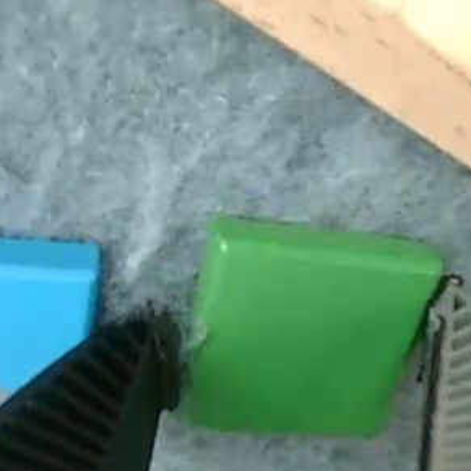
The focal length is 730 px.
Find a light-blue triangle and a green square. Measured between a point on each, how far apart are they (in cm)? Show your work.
Light-blue triangle: pixel (12, 302), depth ≈ 10.2 cm
Green square: pixel (307, 312), depth ≈ 11.0 cm
Difference in the image plane ≈ 4.2 cm
Depth difference = 11.0 − 10.2 = 0.8 cm
Total distance = √(difference in the image plane² + depth difference²) = √(4.2² + 0.8²) = 4.3 cm
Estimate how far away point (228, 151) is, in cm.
10.5
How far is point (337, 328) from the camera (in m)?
0.113
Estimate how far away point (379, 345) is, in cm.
11.5
